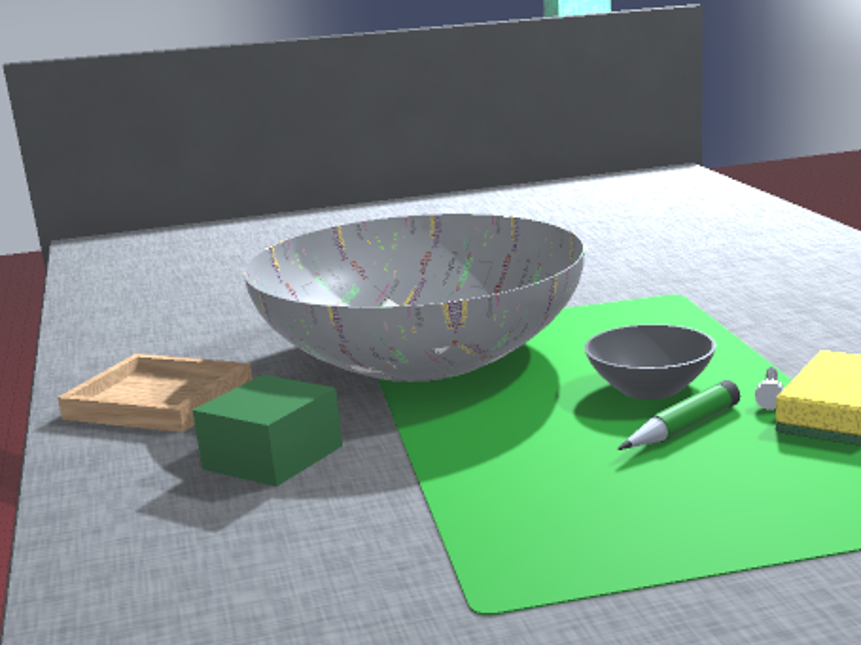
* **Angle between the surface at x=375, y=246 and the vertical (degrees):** 22
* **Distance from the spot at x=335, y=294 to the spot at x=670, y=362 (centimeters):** 28.2
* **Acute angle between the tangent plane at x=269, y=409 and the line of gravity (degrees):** 90
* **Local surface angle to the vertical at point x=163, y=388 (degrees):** 90
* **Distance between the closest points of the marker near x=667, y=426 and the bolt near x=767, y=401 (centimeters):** 0.9
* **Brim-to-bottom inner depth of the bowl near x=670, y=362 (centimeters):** 2.9
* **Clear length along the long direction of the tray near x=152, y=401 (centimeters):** 8.6
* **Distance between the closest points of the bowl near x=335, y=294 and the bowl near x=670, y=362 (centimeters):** 3.0
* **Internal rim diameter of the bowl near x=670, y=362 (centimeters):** 8.4
